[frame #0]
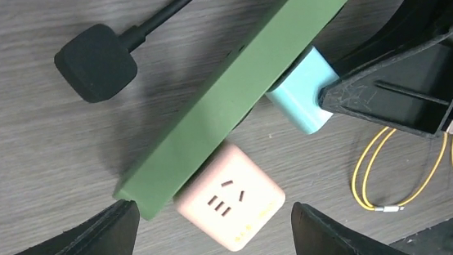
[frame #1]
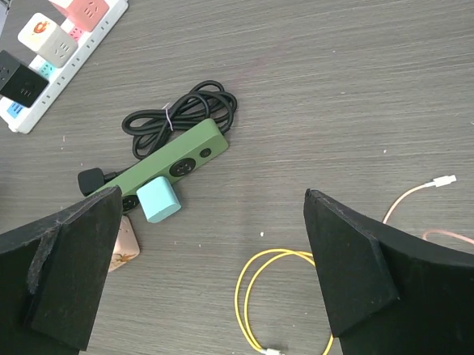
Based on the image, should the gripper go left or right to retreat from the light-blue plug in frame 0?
Left.

